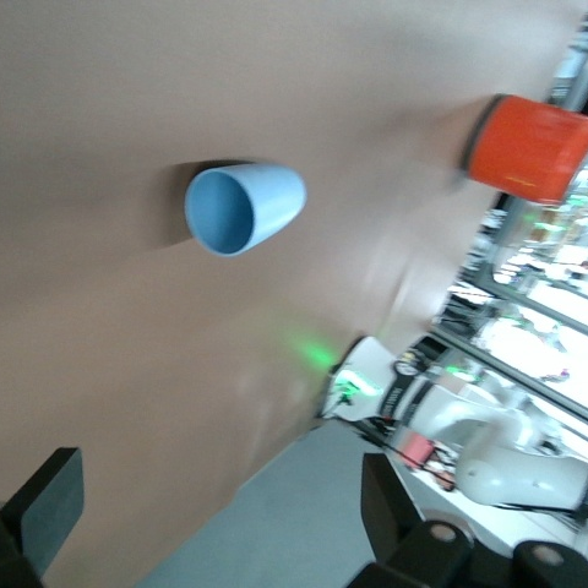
Question: 100 millimeters: is the cup wider than that?
Answer: No.

Question: Estimate depth: the cup. No need to be exact.
Answer: Its depth is about 450 millimeters.

